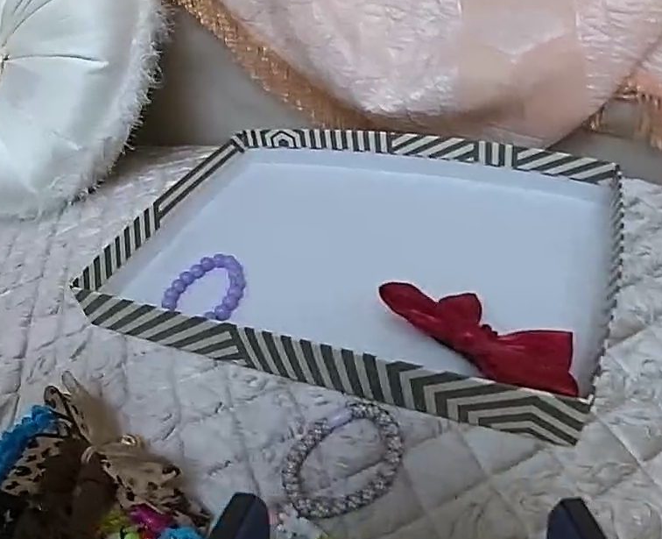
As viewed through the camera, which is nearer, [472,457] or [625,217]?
[472,457]

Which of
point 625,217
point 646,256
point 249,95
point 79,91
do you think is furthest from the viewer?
point 249,95

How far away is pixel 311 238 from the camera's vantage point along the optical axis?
387 mm

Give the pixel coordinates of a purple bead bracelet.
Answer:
(206,287)

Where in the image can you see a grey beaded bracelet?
(344, 461)

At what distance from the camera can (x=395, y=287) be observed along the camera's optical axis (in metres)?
0.28

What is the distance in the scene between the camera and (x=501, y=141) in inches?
16.56

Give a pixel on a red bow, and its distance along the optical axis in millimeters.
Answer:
(524, 354), 239 millimeters

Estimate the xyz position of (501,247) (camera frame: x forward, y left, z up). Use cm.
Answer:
(34.3, -11.2, 1.6)

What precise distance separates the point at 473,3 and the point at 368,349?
295 millimetres

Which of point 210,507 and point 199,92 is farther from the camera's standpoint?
point 199,92

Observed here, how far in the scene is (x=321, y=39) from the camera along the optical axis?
1.380 feet

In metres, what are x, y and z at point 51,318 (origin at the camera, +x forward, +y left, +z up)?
(0.389, 0.226, -0.030)

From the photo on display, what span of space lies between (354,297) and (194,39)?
0.41 metres

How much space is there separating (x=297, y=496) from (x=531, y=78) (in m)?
0.33

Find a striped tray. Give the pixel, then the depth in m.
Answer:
(339, 371), 0.262 m

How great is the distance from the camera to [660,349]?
25.6 cm

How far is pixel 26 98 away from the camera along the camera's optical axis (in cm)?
49.5

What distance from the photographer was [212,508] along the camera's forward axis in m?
0.23

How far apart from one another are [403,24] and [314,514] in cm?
39.1

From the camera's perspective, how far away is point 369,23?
0.44 m

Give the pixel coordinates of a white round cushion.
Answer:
[43, 63]
